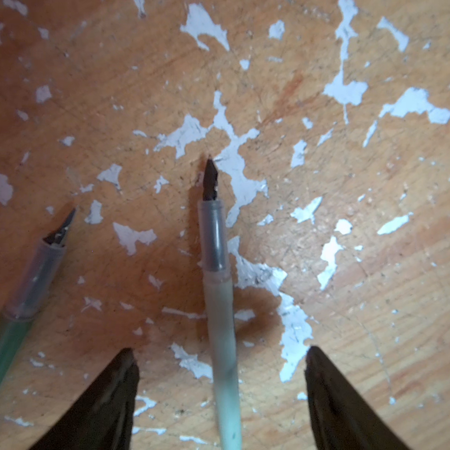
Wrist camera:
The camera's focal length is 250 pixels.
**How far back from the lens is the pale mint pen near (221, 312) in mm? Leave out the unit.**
101

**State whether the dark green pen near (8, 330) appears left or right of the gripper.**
left

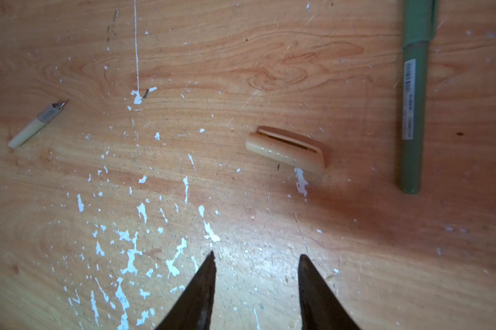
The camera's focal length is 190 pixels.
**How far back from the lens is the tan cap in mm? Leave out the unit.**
133

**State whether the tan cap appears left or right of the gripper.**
right

